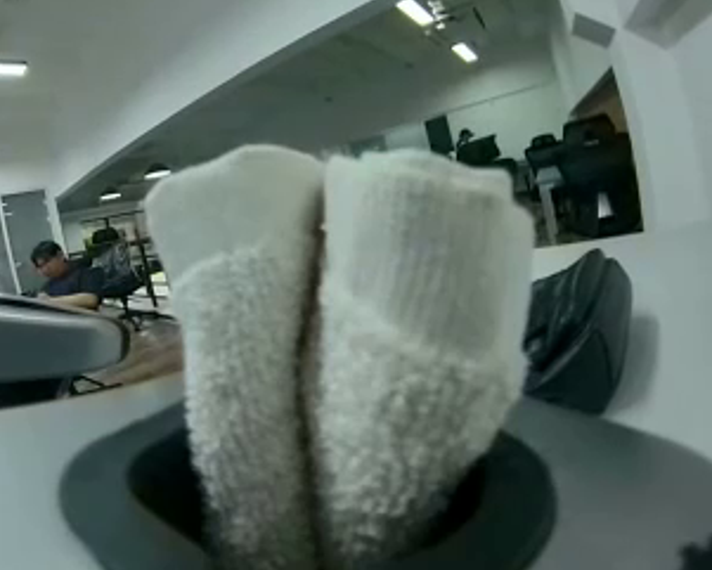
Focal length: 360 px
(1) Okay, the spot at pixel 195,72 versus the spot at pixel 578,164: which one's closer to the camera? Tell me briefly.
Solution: It looks like the spot at pixel 578,164 is nearer.
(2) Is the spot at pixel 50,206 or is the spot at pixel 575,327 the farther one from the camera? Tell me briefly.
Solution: The spot at pixel 50,206 is further.
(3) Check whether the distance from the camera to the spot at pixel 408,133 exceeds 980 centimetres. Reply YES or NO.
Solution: NO
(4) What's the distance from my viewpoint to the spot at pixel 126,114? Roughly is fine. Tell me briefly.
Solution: That's 328 centimetres.
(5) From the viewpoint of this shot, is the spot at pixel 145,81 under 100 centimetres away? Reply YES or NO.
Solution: NO
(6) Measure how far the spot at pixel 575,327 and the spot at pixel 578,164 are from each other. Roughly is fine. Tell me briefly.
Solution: It comes to 220 centimetres.
